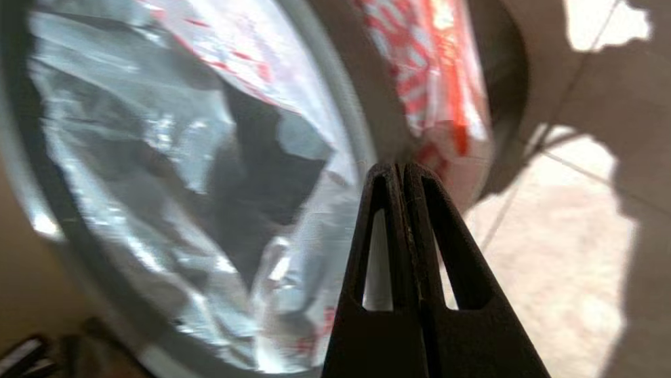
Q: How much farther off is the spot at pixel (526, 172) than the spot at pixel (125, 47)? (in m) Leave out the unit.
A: 0.15
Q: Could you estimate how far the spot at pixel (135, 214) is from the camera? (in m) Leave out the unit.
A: 0.27
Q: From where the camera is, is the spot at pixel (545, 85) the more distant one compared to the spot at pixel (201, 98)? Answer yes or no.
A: yes
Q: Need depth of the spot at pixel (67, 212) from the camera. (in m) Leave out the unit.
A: 0.29
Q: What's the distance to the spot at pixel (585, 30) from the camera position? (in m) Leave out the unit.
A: 0.31
